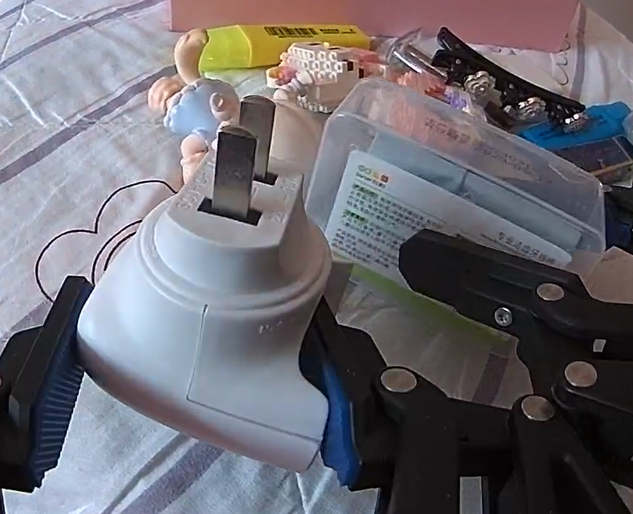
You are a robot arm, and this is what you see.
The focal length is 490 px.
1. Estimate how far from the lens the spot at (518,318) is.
10.9 cm.
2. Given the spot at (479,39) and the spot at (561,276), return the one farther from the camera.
The spot at (479,39).
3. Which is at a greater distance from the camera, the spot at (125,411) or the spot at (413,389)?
The spot at (125,411).
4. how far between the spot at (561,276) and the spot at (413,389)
5.2 cm.
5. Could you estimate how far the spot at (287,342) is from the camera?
8.6 cm.
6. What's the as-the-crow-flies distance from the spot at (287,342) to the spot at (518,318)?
5.8 cm.
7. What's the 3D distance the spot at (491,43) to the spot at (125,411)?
30.2 cm.
